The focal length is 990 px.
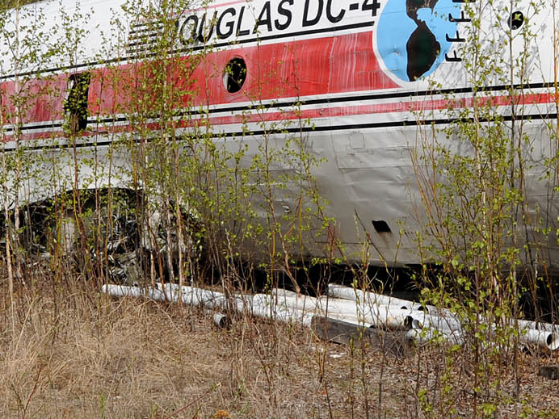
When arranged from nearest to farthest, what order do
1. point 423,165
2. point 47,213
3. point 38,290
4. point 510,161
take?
point 510,161
point 423,165
point 38,290
point 47,213

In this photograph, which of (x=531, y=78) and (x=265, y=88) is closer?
(x=531, y=78)

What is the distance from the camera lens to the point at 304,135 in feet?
33.1

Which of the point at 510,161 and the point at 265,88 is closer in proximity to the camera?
the point at 510,161

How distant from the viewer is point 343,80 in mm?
9779

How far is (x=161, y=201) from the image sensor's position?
1102 centimetres

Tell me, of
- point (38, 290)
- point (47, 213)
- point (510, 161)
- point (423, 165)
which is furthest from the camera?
point (47, 213)

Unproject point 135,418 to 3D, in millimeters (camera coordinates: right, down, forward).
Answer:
(-1061, 1549, 7837)

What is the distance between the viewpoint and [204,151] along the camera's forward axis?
10725mm

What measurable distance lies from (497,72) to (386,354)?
9.58 feet

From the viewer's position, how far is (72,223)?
11867 millimetres

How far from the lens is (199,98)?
10990 millimetres

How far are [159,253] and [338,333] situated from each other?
3027 mm

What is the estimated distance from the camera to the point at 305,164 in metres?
9.90

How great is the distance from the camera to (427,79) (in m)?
9.14

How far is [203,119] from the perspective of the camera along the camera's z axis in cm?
1085

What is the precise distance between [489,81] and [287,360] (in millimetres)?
3193

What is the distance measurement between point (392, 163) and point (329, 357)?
1.95 meters

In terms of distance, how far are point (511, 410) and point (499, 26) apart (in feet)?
10.9

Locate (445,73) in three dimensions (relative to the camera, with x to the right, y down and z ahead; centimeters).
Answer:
(154, -125, 902)

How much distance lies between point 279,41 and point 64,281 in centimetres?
357

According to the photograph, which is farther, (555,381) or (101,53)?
(101,53)

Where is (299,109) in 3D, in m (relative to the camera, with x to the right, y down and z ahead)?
(0.20, -1.02, 10.05)
